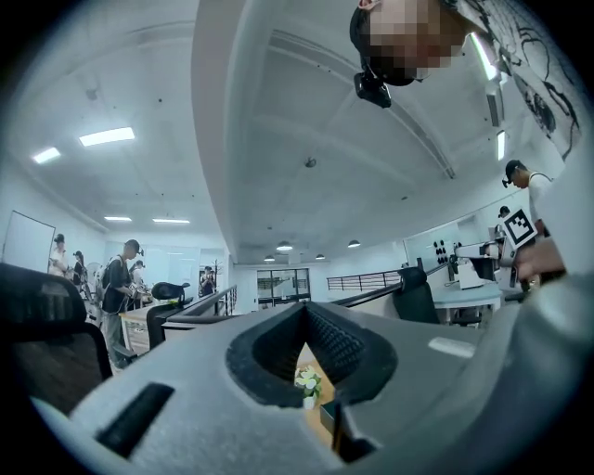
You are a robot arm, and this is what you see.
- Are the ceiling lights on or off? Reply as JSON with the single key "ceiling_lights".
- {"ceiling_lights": "on"}
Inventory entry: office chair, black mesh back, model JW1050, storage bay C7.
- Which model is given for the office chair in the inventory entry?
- Model JW1050
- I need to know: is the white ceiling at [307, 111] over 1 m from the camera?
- Yes.
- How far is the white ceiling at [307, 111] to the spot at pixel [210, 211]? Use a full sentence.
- The estimated distance from the spot at pixel [210, 211] to the white ceiling at [307, 111] is 4.33 m.
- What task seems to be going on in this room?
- People wearing head-mounted gear seem to be working at stations, with a hand-held gripper being used to record handling tasks.
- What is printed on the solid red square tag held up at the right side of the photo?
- The tag isn't solid red; it is black and white, with a blocky coded pattern.
